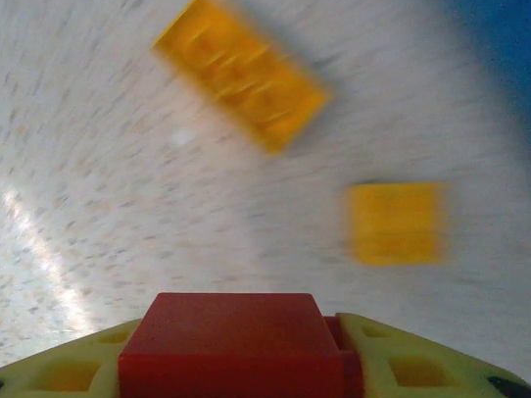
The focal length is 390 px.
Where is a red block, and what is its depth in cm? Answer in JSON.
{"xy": [216, 360], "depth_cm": 6.1}
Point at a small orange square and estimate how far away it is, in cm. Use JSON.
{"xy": [396, 218], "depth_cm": 14.6}
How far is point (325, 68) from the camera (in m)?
0.166
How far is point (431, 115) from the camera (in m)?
0.165
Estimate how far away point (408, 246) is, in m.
0.146
